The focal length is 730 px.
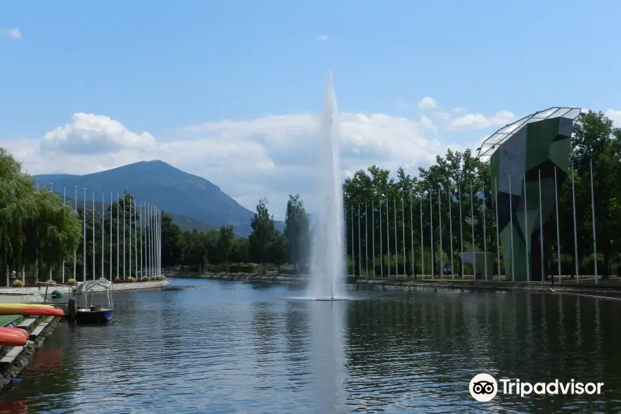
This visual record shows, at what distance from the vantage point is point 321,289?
67.6 metres

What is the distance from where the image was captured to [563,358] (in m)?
24.6

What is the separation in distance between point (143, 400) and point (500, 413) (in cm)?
889

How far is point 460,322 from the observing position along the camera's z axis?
125 ft

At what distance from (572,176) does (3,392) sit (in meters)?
57.3

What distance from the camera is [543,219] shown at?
240 feet

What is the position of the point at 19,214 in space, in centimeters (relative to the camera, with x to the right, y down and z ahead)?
(-1982, 53, 4979)

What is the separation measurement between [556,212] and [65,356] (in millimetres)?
53565

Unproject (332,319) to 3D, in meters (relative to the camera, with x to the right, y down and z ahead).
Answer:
(1.23, 6.33, 41.15)

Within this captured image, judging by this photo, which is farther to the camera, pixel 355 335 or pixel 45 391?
pixel 355 335

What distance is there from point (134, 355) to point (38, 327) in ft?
29.5

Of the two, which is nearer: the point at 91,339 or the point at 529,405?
the point at 529,405

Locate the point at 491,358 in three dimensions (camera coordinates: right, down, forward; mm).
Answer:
(6167, 5140, 24849)

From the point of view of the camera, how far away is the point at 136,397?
1923cm

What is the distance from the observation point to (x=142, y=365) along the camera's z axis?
2449cm

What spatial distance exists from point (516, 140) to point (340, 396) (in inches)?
2379

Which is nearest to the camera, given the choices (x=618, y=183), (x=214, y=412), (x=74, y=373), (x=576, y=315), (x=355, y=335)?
(x=214, y=412)

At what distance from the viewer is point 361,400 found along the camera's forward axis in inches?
729

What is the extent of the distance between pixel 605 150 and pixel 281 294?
124 ft

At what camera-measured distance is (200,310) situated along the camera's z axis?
5134cm

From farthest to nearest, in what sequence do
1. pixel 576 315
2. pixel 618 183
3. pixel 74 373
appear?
pixel 618 183 → pixel 576 315 → pixel 74 373

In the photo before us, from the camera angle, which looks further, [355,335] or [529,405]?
[355,335]

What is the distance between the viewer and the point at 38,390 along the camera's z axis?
2040 cm
